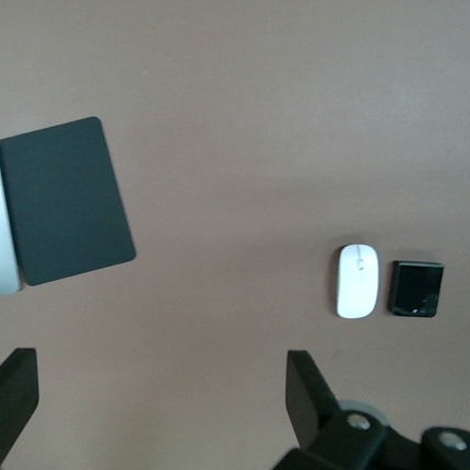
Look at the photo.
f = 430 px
gripper opening for the phone:
7.5 centimeters
camera depth of the mouse:
61.3 centimeters
